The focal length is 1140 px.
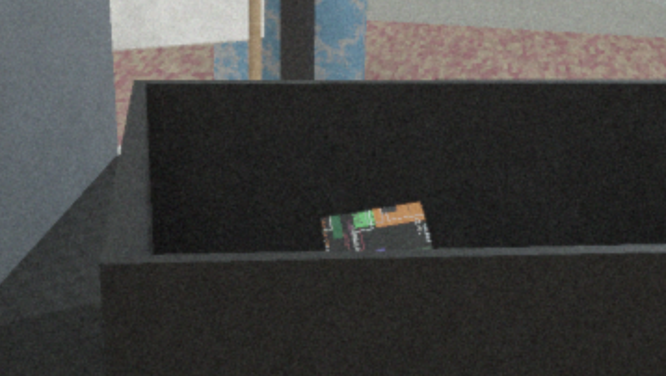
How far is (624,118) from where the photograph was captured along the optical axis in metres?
1.120

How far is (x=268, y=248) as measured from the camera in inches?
44.56

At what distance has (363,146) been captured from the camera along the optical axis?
1.103m

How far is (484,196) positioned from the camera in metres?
1.136

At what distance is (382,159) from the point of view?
1.110 metres

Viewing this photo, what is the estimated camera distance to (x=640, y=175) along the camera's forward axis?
1145 millimetres

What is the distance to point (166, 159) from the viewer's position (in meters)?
1.087

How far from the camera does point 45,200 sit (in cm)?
127.3

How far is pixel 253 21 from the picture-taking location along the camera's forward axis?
236.7 cm

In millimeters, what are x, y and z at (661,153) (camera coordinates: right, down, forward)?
(328, -34, 1139)
